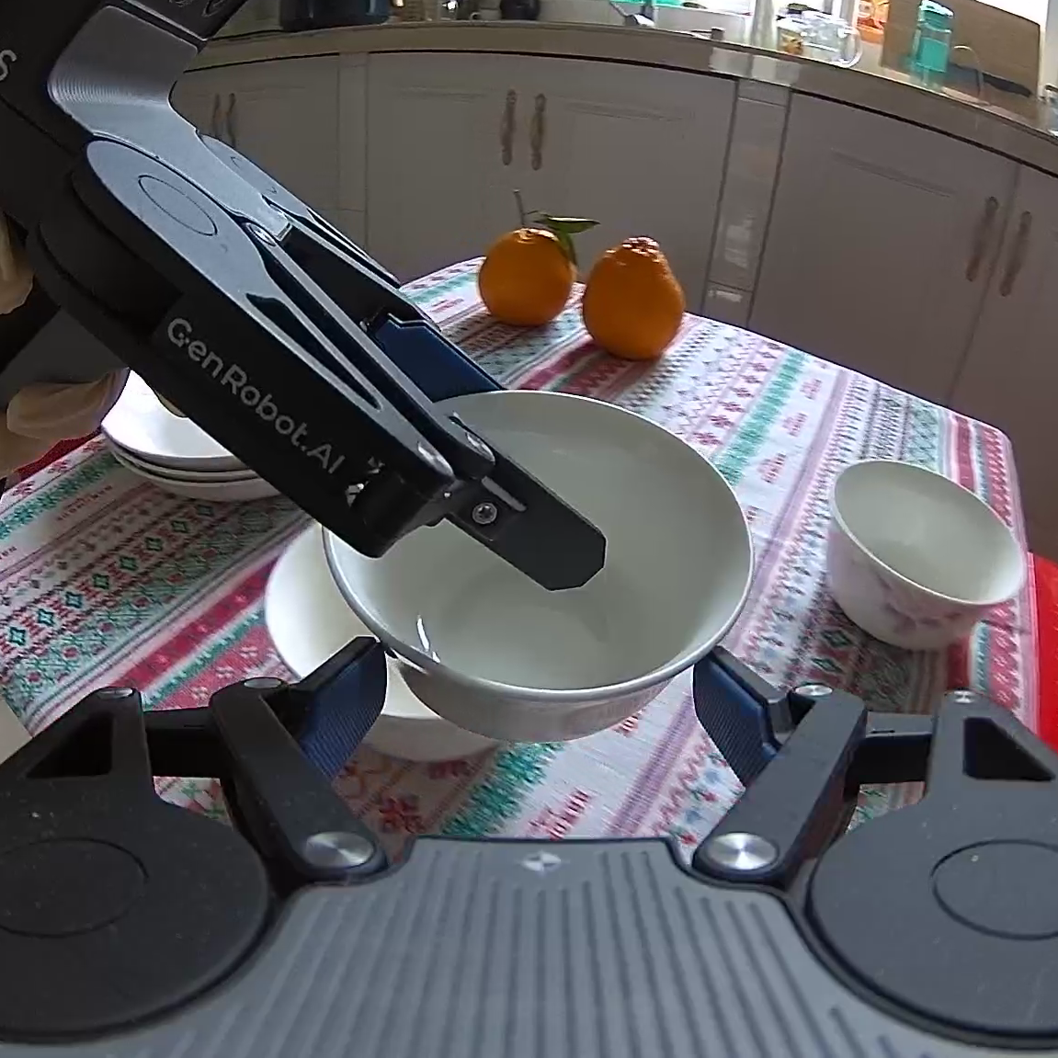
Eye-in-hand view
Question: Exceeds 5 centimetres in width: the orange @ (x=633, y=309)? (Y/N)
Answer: Y

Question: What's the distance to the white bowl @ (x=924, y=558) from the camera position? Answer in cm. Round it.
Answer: The camera's distance to the white bowl @ (x=924, y=558) comes out to 33 centimetres.

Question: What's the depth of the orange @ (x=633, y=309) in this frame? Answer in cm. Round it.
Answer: The camera sees the orange @ (x=633, y=309) at a depth of 49 centimetres.

